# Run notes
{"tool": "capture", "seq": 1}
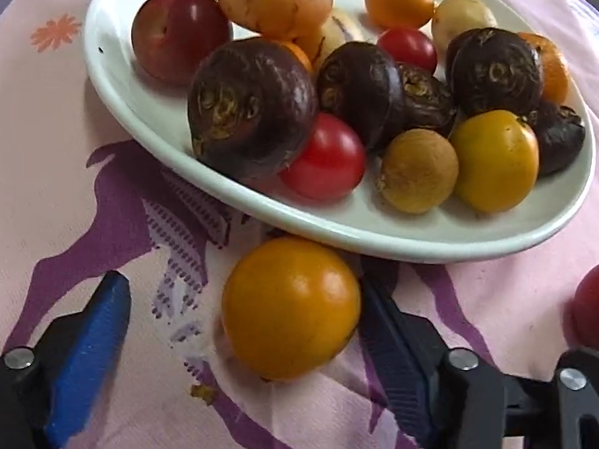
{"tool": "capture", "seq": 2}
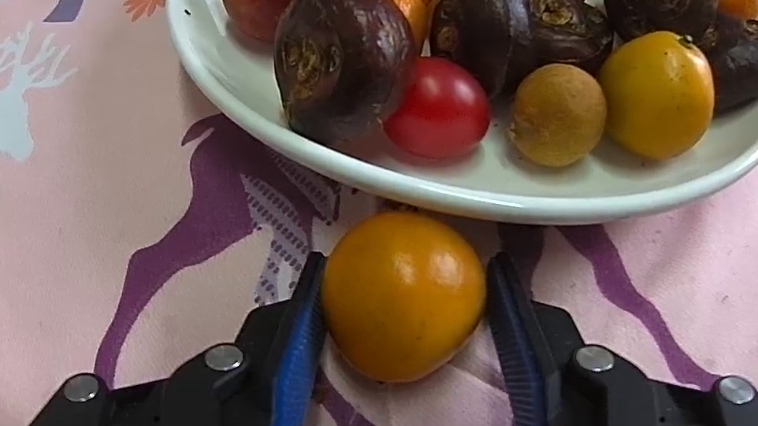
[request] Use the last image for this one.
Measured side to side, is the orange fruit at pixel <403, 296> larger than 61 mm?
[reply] No.
